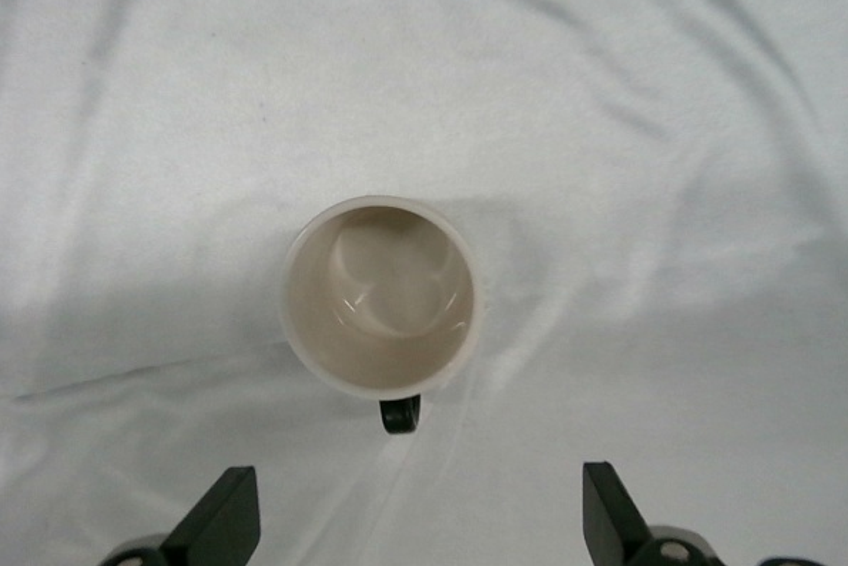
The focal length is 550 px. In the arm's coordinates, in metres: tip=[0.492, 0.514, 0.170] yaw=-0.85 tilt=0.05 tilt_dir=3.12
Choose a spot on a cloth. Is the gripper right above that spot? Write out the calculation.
Cloth: pixel (653, 119)
Where the gripper would land: (446, 332)
Offset right in the image: about 0.120 m
Offset up in the image: about 0.121 m
Image right, in the arm's axes = (cos(yaw), sin(yaw)) = (cos(-0.85), sin(-0.85)) = (0.660, -0.751)
Image up, in the arm's axes = (-sin(yaw), cos(yaw)) = (0.751, 0.660)
Move = offset right * image right + offset up * image up = 0.120 * (0.660, -0.751) + 0.121 * (0.751, 0.660) = (0.170, -0.010) m
New position = tip + move = (0.492, 0.514) + (0.170, -0.010) = (0.662, 0.504) m
Length of the move = sqrt(0.170^2 + (-0.010)^2) = 0.170 m
Lined up (within 0.02 m)? 0.170 >= 0.02, so no
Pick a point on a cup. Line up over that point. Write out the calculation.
Cup: pixel (381, 291)
Where the gripper would land: (446, 332)
Offset right in the image: about -0.038 m
Offset up in the image: about 0.025 m
Image right, in the arm's axes = (cos(yaw), sin(yaw)) = (cos(-0.85), sin(-0.85)) = (0.660, -0.751)
Image up, in the arm's axes = (-sin(yaw), cos(yaw)) = (0.751, 0.660)
Move = offset right * image right + offset up * image up = -0.038 * (0.660, -0.751) + 0.025 * (0.751, 0.660) = (-0.006, 0.045) m
New position = tip + move = (0.492, 0.514) + (-0.006, 0.045) = (0.486, 0.559) m
Length of the move = sqrt((-0.006)^2 + 0.045^2) = 0.045 m
Lined up before moving (within 0.02 m)? 0.045 >= 0.02, so no
